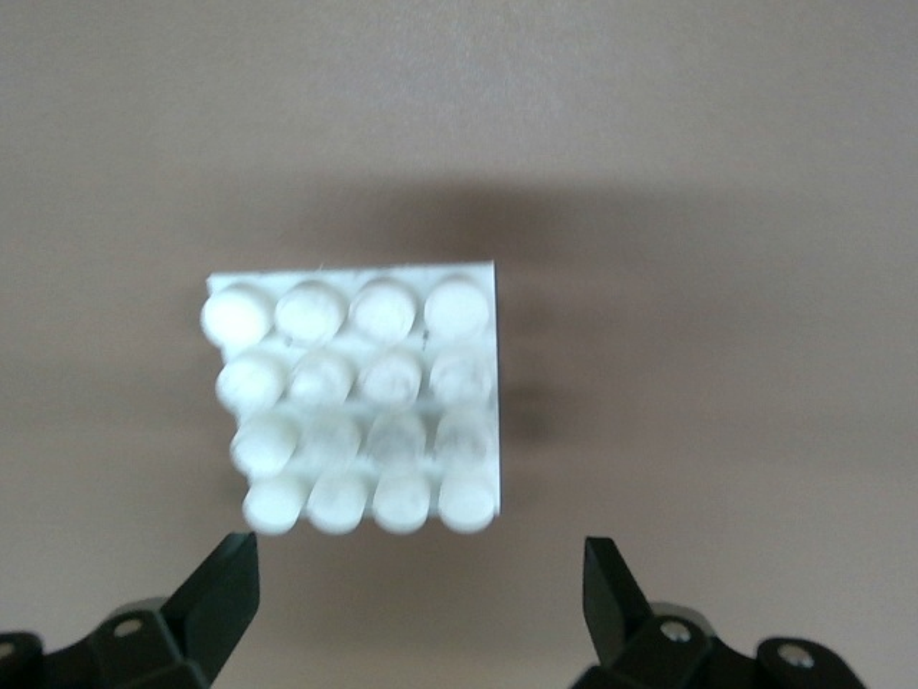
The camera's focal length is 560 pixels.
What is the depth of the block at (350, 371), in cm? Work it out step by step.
Physical size ≈ 12.5 cm
Opposite edges: (347, 270), (355, 527)
Apparent size = √((355 - 347)² + (527 - 270)²) = 257 px
Distance = focal length · physical size / apparent size = 560 · 12.5 / 257 = 27.2 cm
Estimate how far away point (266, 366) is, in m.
0.25
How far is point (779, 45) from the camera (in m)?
0.21
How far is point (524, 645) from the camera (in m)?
0.32
